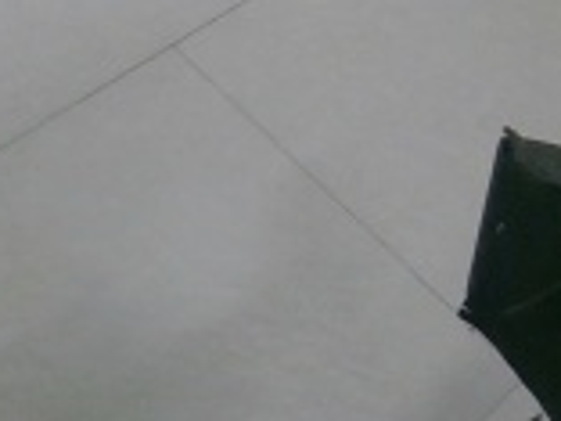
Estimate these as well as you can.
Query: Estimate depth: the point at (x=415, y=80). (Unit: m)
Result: 0.171 m.
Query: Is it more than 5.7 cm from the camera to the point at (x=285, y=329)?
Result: Yes.
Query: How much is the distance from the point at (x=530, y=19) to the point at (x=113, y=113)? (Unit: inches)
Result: 3.8 in.
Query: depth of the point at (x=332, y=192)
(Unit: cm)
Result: 15.3 cm.
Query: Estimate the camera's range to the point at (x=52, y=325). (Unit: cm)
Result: 12.7 cm.
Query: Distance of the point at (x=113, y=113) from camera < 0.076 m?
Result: No.
